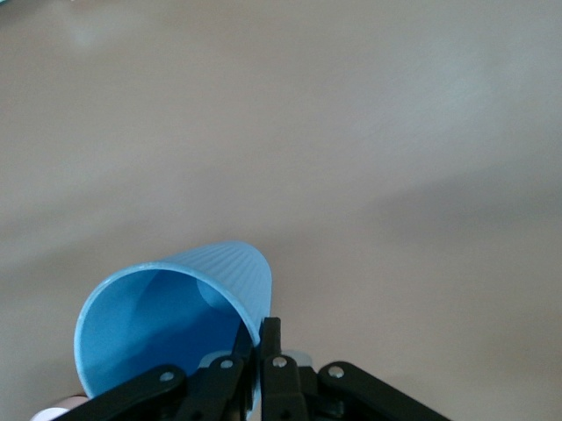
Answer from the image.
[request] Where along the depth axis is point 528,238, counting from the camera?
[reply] 16.8 inches
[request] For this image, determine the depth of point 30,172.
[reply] 20.3 inches
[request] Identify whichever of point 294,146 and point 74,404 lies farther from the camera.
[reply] Point 74,404
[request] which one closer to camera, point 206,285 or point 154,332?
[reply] Point 154,332
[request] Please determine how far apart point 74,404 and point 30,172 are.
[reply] 14.6 inches
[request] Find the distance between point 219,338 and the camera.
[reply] 8.6 inches
